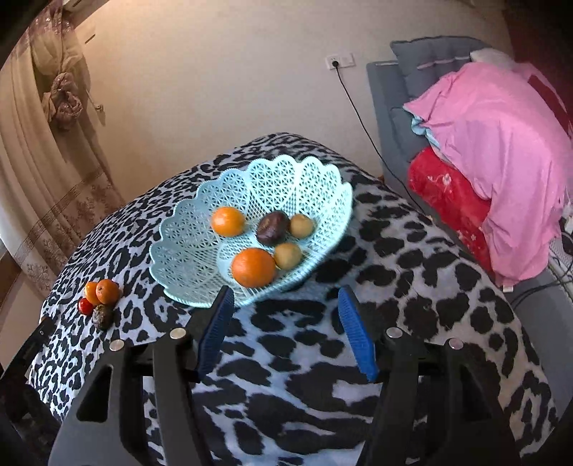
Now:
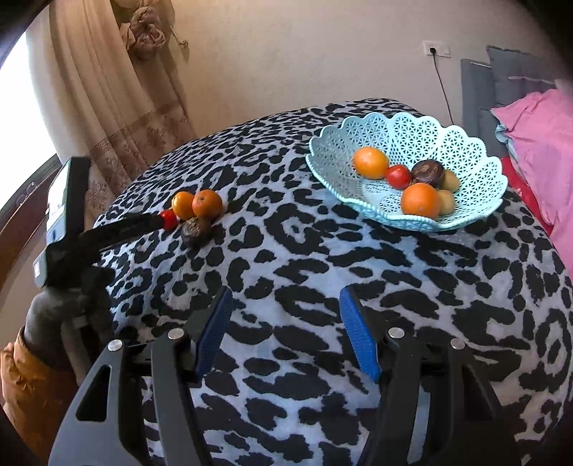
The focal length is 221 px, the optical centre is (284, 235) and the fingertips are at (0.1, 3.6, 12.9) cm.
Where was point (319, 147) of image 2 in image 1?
[171, 227]
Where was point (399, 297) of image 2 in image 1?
[233, 367]
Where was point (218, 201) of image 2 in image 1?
[115, 287]
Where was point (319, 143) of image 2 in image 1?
[171, 223]
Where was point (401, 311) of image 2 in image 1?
[235, 379]
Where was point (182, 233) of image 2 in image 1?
[93, 319]
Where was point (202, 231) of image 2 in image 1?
[104, 317]
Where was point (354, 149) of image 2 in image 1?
[211, 214]
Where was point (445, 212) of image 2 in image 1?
[288, 268]
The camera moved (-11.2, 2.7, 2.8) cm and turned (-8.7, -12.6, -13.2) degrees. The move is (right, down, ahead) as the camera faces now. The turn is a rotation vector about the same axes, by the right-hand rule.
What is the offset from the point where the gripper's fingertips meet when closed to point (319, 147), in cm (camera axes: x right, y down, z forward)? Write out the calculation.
Match in image 1: (171, 227)
Lens distortion: too large to triangulate
Depth by eye ≈ 23.4 cm
Right of the camera ≈ 4.0 cm
Down from the camera ≈ -9.9 cm
From the fingertips = (right, down, depth) − fingertips = (4.0, -9.9, 23.4) − (0.1, 3.6, 12.9) = (3.9, -13.5, 10.5) cm
If I closed now, would that point be between the fingertips? no
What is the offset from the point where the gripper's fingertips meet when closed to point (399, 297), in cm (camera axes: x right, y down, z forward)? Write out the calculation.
Match in image 1: (233, 367)
Lens distortion: too large to triangulate
Depth by eye ≈ 14.4 cm
Right of the camera ≈ 8.7 cm
Down from the camera ≈ 4.7 cm
From the fingertips = (right, down, depth) − fingertips = (8.7, 4.7, 14.4) − (0.1, 3.6, 12.9) = (8.6, 1.1, 1.5) cm
If I closed now, would that point be between the fingertips? no
